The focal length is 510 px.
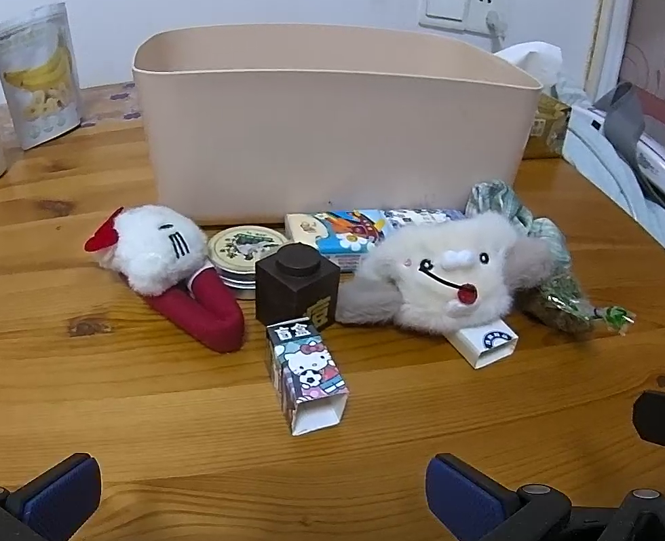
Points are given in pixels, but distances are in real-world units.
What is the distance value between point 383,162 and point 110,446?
9.58 inches

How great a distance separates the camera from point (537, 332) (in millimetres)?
298

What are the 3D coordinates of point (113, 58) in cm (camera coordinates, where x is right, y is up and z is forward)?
(-31.6, 33.3, 67.1)

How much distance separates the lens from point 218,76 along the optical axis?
27.8 cm

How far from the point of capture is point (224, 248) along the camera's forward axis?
0.988 feet

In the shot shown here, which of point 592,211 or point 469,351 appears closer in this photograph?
point 469,351

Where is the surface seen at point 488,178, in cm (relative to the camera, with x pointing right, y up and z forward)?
(11.8, 7.1, 36.5)

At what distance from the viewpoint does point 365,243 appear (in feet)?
1.036

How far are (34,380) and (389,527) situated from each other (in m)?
0.194

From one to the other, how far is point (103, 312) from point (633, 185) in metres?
0.651

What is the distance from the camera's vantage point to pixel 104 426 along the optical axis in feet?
0.702

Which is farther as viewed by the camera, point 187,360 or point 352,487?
point 187,360

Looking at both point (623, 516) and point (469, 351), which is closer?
point (623, 516)

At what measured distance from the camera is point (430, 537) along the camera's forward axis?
0.610 ft

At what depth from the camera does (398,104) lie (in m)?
0.311

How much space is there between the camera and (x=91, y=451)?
202mm

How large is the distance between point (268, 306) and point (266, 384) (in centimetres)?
4.3

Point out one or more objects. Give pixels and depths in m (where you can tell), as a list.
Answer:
- round tin (245,250)
- small cartoon-printed box (306,379): 0.220 m
- red bow (106,233): 0.270 m
- dark brown block (297,290): 0.247 m
